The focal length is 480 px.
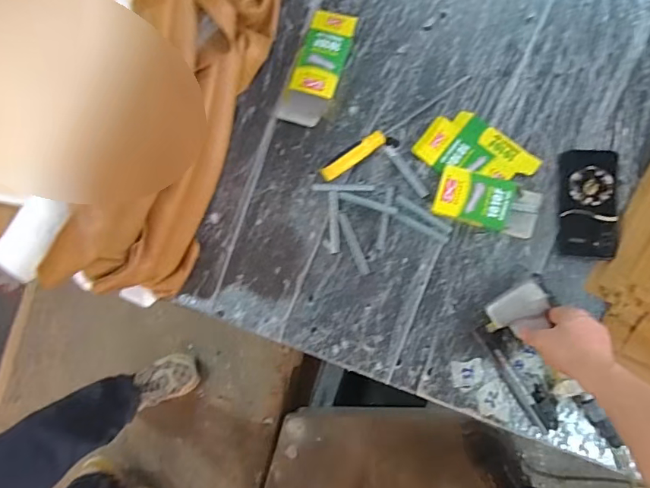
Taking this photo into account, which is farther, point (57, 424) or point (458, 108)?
point (57, 424)

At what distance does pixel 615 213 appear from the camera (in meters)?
0.69

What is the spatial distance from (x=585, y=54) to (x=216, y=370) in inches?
46.29

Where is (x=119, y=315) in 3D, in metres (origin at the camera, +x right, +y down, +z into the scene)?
(-0.600, 0.210, 1.433)

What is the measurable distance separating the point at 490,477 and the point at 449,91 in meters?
0.87

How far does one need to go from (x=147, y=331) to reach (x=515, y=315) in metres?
1.12

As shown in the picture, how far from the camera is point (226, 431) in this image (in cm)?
138.1

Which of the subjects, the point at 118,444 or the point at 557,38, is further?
the point at 118,444

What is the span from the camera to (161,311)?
143.9cm

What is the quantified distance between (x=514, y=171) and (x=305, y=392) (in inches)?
36.88

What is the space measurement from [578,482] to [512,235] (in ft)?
2.40

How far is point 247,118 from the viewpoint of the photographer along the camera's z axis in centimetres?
83.3

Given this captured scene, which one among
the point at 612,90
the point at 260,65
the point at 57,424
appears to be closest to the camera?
the point at 612,90

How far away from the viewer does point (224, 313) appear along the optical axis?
79.9 centimetres

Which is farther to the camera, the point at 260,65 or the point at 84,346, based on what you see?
the point at 84,346

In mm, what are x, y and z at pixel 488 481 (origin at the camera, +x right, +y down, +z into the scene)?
(383, 554, 1101)

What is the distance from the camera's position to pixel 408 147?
0.77 metres

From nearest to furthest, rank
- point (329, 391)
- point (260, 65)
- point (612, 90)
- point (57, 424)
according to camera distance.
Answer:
point (612, 90)
point (260, 65)
point (57, 424)
point (329, 391)

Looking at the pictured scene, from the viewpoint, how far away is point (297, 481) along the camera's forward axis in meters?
1.22

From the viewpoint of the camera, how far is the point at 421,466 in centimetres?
117.3

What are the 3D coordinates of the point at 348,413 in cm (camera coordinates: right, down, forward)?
(6.0, 42.8, 121.2)

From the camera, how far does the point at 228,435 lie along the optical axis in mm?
1380

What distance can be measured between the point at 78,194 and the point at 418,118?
0.52 meters
